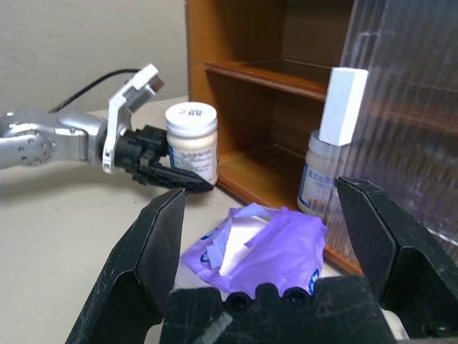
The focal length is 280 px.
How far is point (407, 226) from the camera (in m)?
0.072
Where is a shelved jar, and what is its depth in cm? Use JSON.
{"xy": [318, 180], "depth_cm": 28.2}
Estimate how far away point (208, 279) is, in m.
0.181
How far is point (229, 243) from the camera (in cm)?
21.0
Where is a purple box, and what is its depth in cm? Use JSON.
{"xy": [275, 247], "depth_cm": 20.1}
